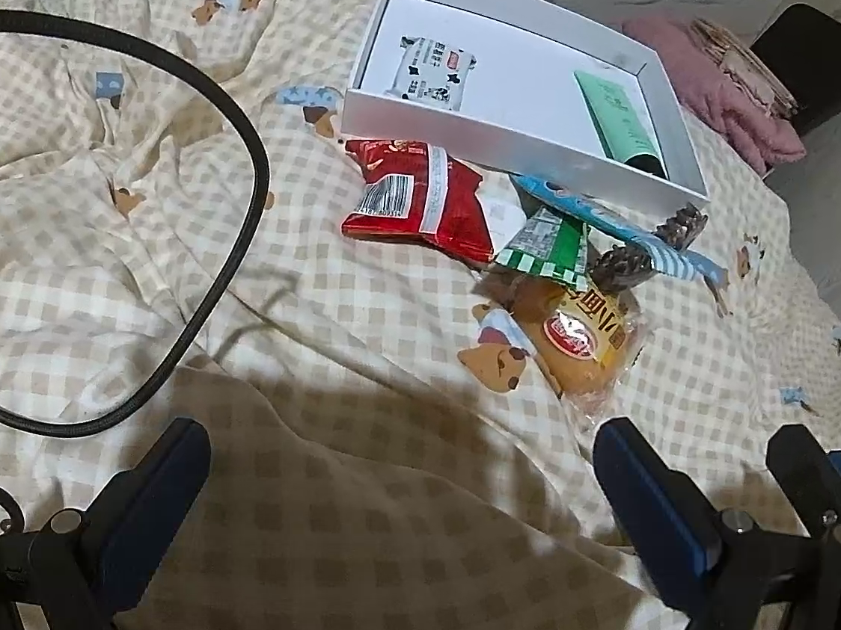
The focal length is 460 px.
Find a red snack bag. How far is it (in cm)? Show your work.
Location: (420, 200)
Endpoints: (408, 244), (432, 146)
Apparent span = sqrt((432 - 408)^2 + (244 - 146)^2) = 101 px
Physical span ≈ 5.5 cm
Distance from the camera = focal length * physical span / apparent span = 460 * 5.5 / 101 = 25.0 cm
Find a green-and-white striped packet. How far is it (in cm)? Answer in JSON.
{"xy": [544, 249], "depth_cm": 20.4}
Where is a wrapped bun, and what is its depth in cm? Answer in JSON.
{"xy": [578, 342], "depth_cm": 21.1}
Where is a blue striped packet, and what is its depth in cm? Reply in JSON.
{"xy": [607, 223], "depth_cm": 21.1}
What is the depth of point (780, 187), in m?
0.76
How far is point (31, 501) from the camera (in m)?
0.10
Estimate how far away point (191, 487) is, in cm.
9.0
